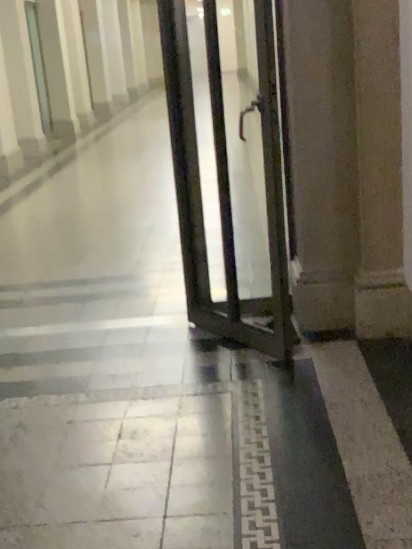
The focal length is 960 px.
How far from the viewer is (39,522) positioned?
274 cm

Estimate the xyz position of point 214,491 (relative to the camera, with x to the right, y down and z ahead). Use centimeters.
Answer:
(3, 65, 283)

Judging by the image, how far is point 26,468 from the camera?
122 inches

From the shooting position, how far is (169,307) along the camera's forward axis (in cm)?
479

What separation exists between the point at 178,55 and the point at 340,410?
1.95m

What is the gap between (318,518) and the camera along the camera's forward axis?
8.62 feet

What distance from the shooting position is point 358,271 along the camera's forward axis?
423 cm

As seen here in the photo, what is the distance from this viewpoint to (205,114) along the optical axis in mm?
4576

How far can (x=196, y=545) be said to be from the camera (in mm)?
2534

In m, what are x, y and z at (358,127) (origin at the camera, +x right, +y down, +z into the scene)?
(0.64, -0.61, 4.13)

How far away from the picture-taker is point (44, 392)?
3.81m

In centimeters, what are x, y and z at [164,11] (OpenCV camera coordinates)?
(-19, -120, 452)

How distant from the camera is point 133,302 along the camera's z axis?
4928mm
